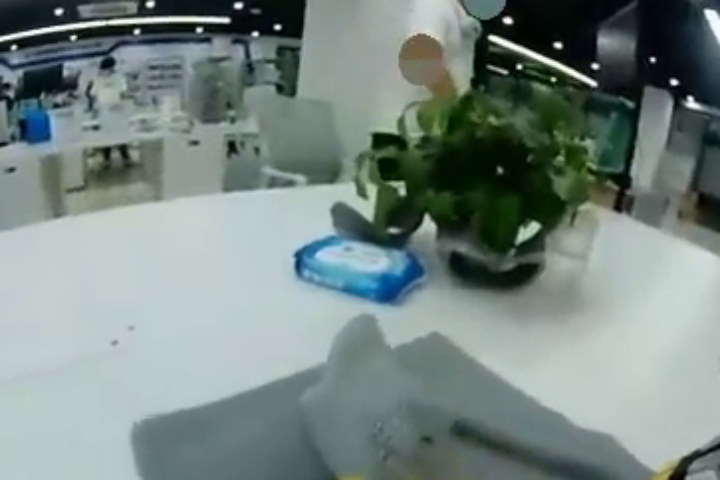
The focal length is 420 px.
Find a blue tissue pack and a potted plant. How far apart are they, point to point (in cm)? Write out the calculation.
Blue tissue pack: at (365, 270), depth ≈ 56.6 cm
Potted plant: at (492, 163), depth ≈ 54.4 cm
Gap in the image plane ≈ 22.9 cm
Depth gap = 56.6 − 54.4 = 2.2 cm
Straight-line distance = √(gap in the image plane² + depth gap²) = √(22.9² + 2.2²) = 23.0 cm
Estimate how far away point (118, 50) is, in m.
4.118
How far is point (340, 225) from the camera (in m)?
0.689
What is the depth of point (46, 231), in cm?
68.2
